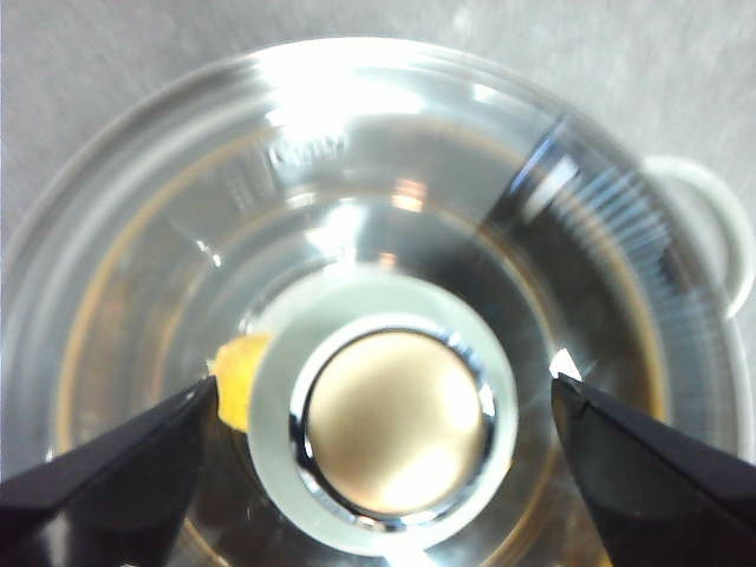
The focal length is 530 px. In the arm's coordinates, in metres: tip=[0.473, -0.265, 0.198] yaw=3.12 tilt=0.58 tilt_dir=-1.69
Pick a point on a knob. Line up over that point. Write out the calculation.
Knob: pixel (384, 440)
Spot straight below the gripper: (386, 392)
Error right in the image ≈ -0.001 m
Error up in the image ≈ -0.010 m
Image right, in the arm's axes = (cos(yaw), sin(yaw)) = (cos(3.12), sin(3.12)) = (-1.000, 0.022)
Image up, in the arm's axes = (-sin(yaw), cos(yaw)) = (-0.022, -1.000)
Move = error right × image right + error up × image up = -0.001 × (-1.000, 0.022) + (-0.010) × (-0.022, -1.000) = (0.001, 0.010) m
Goal = tip + move = (0.473, -0.265) + (0.001, 0.010) = (0.474, -0.255) m
Distance to move = √(0.001² + 0.010²) = 0.010 m
Already lined up (within 0.02 m)? 0.010 < 0.02, so yes
